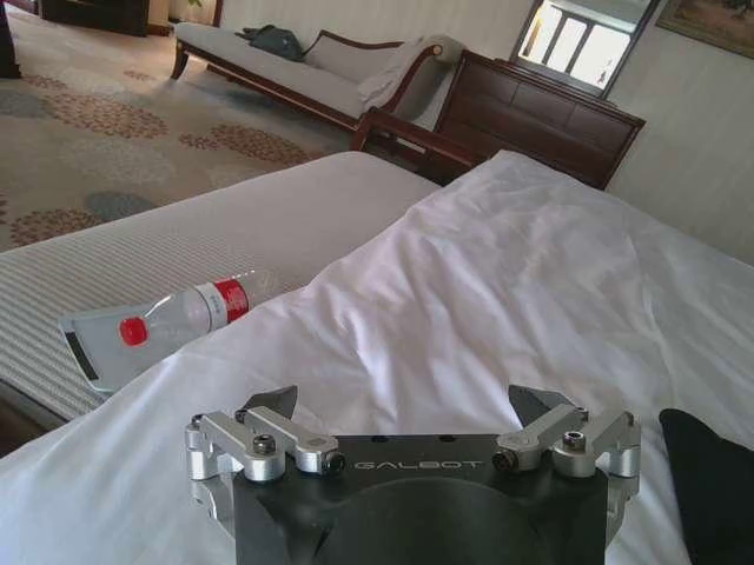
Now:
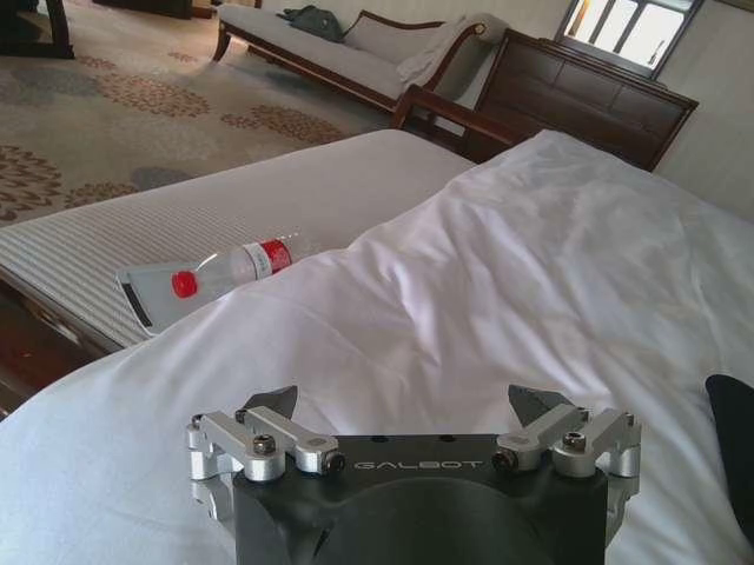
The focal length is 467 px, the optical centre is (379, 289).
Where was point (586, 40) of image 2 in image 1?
[539, 61]
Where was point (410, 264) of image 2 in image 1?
[365, 309]
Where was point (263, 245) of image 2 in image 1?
[217, 285]
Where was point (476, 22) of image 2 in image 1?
[434, 44]
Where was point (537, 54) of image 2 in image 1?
[493, 74]
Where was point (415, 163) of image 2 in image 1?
[376, 186]
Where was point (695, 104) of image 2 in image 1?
[642, 122]
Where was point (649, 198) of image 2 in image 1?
[603, 219]
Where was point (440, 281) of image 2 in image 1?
[396, 326]
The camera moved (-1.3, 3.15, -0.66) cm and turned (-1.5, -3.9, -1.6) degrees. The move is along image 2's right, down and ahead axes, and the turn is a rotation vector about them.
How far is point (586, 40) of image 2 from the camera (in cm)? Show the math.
In image 1: (539, 61)
Lens distortion: small
Without the rotation = (539, 61) rotated by (1.5, 3.9, 1.6) degrees = (585, 44)
Shift in y = 44 - 40 = 4 px, too small to triangulate
Depth ≈ 297.3 cm
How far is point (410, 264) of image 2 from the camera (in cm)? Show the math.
In image 1: (365, 309)
Lens distortion: small
Without the rotation = (365, 309) rotated by (1.5, 3.9, 1.6) degrees = (396, 297)
Shift in y = 297 - 264 = 33 px
Pixels from centre = 297 - 289 = 8 px
Depth = (focal length × move down - pixels from centre × move ahead) / shift = (467 × 3.15 - 8 × (-0.66)) / 33 = (1471.05 - (-5.28)) / 33 = 1476.33 / 33 = 44.7 cm
